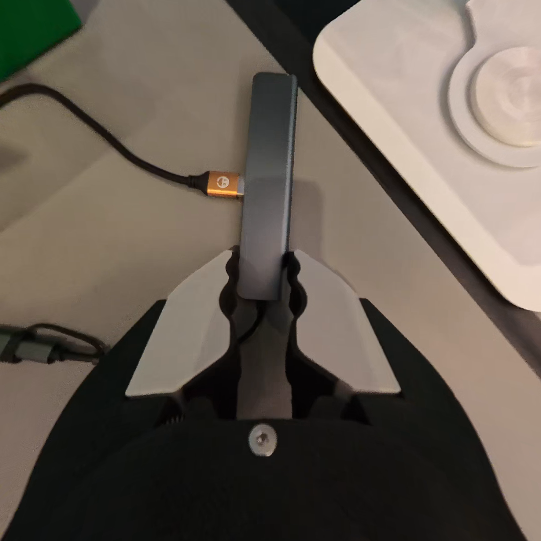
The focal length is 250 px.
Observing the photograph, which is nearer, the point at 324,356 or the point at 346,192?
the point at 324,356

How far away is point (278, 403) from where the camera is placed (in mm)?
143

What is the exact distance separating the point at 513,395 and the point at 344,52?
23.3 centimetres

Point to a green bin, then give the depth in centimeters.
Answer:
(11, 22), 13.4 centimeters

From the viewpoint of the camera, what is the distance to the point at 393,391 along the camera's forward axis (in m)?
0.064

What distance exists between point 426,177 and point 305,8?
0.139 meters

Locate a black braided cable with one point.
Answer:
(84,118)

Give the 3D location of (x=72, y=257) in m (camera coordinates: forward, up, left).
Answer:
(0.147, 0.008, 0.120)

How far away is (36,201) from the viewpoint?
149 mm

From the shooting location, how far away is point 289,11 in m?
0.163

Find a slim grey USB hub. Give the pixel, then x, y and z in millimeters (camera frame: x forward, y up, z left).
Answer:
(268, 181), at (141, 51, 1)

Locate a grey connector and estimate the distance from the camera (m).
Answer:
(11, 346), 0.133 m

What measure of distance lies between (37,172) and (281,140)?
0.500 ft

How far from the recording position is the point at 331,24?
0.518ft

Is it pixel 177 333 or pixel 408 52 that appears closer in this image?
pixel 177 333

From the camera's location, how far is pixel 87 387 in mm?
64

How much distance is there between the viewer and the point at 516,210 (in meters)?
0.152

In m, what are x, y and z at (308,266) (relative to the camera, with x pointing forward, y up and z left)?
(0.114, 0.002, -0.018)

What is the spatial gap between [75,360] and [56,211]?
0.091 m

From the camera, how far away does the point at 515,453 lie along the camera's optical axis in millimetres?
144
